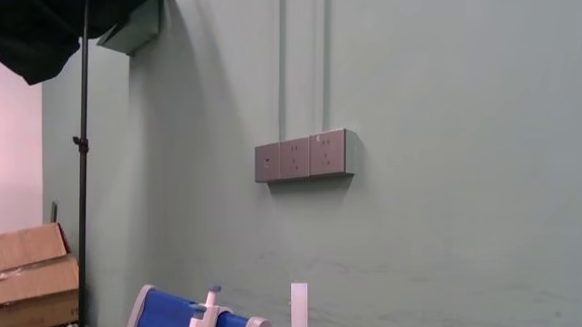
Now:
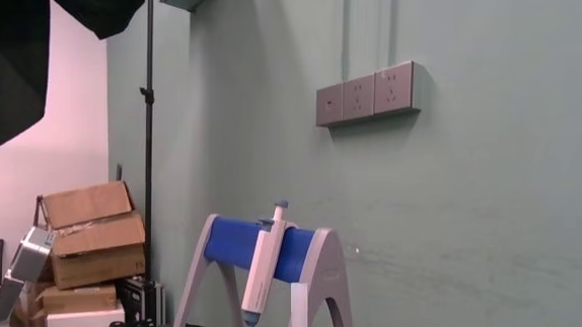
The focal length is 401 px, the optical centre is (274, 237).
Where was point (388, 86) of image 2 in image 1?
[323, 150]
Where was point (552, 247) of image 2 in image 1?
[476, 313]
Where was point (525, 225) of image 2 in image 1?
[452, 290]
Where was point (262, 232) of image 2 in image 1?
[194, 320]
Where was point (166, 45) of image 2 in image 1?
[105, 85]
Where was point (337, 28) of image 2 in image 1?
[273, 88]
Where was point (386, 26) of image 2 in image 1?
[320, 91]
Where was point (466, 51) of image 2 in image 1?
[393, 122]
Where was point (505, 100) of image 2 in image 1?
[429, 171]
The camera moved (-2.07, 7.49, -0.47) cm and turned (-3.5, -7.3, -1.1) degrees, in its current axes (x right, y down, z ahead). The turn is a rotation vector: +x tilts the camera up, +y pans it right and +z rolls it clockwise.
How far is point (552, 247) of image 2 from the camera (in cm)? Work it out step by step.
Match in image 1: (476, 313)
Lens distortion: small
Without the rotation = (476, 313) rotated by (3.5, 7.3, 1.1) degrees = (541, 297)
Shift in y = 297 − 247 = 50 px
Pixels from centre = 297 − 237 = 60 px
Depth = (focal length × move down − pixels from centre × move ahead) ÷ shift = (401 × 7.49 − 60 × (-0.47)) ÷ 50 = (3003.49 − (-28.2)) ÷ 50 = 3031.69 ÷ 50 = 60.6 cm
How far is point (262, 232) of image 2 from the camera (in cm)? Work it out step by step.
Match in image 1: (194, 320)
Lens distortion: small
Without the rotation = (194, 320) rotated by (3.5, 7.3, 1.1) degrees = (245, 293)
Shift in y = 293 − 232 = 61 px
Pixels from centre = 293 − 237 = 56 px
Depth = (focal length × move down − pixels from centre × move ahead) ÷ shift = (401 × 7.49 − 56 × (-0.47)) ÷ 61 = (3003.49 − (-26.32)) ÷ 61 = 3029.81 ÷ 61 = 49.7 cm
